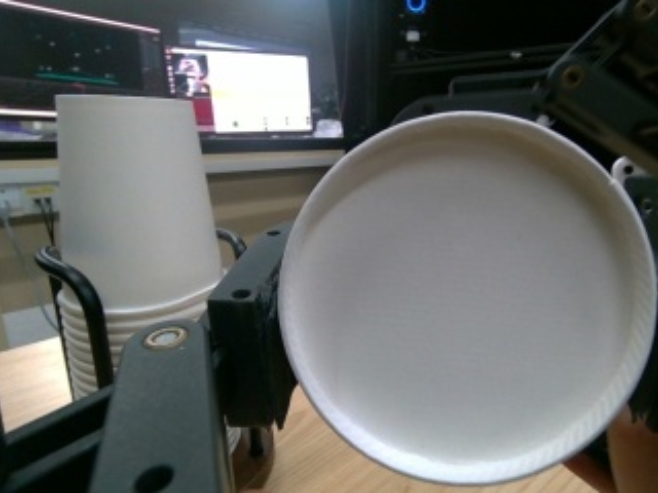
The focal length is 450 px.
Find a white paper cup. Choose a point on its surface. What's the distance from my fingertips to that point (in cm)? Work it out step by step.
Where the fingertips would meet: pixel (434, 276), depth ≈ 11.4 cm
White paper cup: pixel (138, 222), depth ≈ 19.0 cm
Ahead = object depth − fingertip depth = 19.0 − 11.4 = 7.6 cm
Right of the fingertips ≈ -12.0 cm
Down from the fingertips ≈ -1.8 cm
Total distance = √(ahead² + right² + down²) = √(7.6² + (-12.0)² + (-1.8)²) = 14.3 cm
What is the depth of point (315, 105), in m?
2.20
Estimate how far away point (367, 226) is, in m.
0.08
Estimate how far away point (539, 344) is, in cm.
7.9
